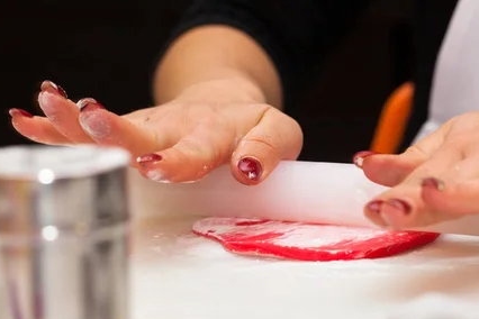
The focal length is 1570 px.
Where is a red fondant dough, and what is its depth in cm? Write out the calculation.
Position in the image: (307, 239)
Endpoints: (195, 233), (431, 242)
Size in the image = sqrt((431 - 195)^2 + (242 - 233)^2) = 236 px
Actual size ≈ 12.4 cm
Depth = focal length * actual size / size in the image = 1570 * 12.4 / 236 = 82.5 cm
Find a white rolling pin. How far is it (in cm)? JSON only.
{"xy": [352, 192], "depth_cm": 83.8}
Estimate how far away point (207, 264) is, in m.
0.797
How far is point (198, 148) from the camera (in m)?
0.855
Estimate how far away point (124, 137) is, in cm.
84.1
